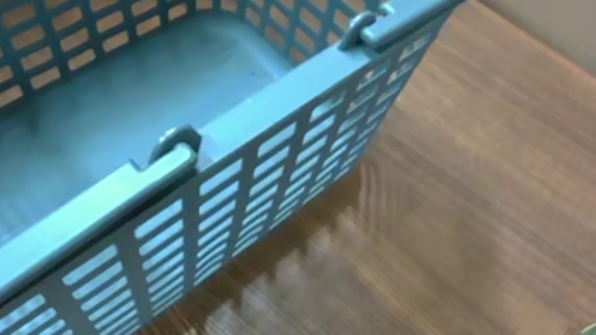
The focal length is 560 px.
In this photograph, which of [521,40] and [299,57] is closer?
[299,57]

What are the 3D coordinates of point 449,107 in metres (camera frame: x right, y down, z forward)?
(0.158, -0.063, 0.595)

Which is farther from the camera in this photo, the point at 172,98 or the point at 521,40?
the point at 521,40

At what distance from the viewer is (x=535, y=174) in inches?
22.10

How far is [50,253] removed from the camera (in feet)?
0.551

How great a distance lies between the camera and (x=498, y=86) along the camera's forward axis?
0.619 metres

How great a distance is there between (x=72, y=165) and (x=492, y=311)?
0.379 m

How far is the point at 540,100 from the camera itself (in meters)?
0.616

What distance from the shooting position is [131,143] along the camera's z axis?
19.20 inches

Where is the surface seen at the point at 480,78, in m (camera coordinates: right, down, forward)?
(0.200, -0.098, 0.624)

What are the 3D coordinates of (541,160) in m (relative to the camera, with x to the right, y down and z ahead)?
(0.246, -0.007, 0.572)

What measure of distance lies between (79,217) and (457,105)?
49.1 cm

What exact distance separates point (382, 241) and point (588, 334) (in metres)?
0.180

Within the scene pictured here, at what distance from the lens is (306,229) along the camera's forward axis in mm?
495

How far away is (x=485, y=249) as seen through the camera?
508mm

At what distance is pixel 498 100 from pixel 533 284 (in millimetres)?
208

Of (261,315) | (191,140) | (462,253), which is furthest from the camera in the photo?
(462,253)

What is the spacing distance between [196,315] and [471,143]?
322 millimetres

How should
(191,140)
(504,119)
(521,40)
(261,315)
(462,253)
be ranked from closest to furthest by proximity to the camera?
1. (191,140)
2. (261,315)
3. (462,253)
4. (504,119)
5. (521,40)

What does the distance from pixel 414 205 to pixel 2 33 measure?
0.379 metres

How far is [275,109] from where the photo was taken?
219 mm

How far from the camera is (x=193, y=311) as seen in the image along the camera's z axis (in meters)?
0.443

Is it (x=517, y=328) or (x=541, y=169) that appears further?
(x=541, y=169)
